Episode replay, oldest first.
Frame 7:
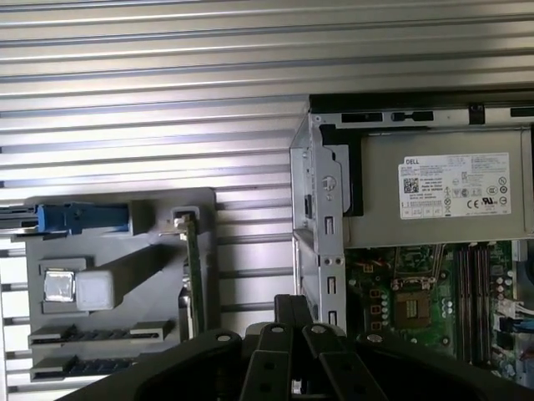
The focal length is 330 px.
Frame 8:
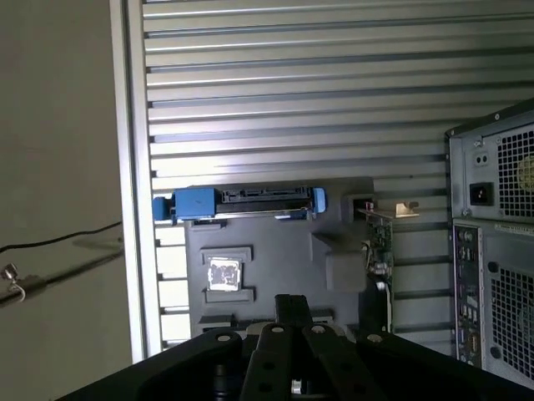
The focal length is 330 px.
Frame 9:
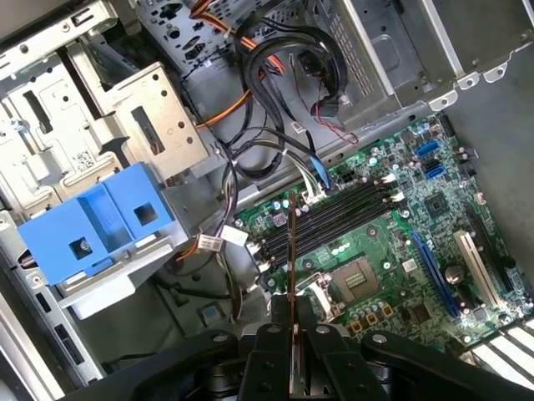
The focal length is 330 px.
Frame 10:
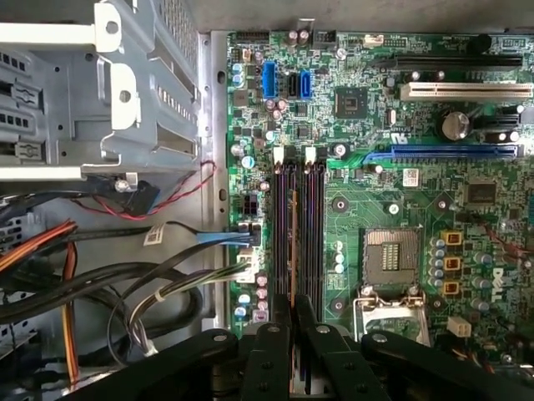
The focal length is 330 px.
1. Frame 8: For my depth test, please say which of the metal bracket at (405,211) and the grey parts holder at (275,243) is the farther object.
grey parts holder
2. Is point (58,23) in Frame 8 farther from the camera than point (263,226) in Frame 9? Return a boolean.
True
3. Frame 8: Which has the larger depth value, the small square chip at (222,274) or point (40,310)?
point (40,310)
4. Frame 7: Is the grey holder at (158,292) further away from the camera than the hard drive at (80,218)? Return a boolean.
True
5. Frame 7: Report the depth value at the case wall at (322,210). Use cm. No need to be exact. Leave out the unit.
21
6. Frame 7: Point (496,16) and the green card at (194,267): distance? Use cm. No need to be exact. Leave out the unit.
43
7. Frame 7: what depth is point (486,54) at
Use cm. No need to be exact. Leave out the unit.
37
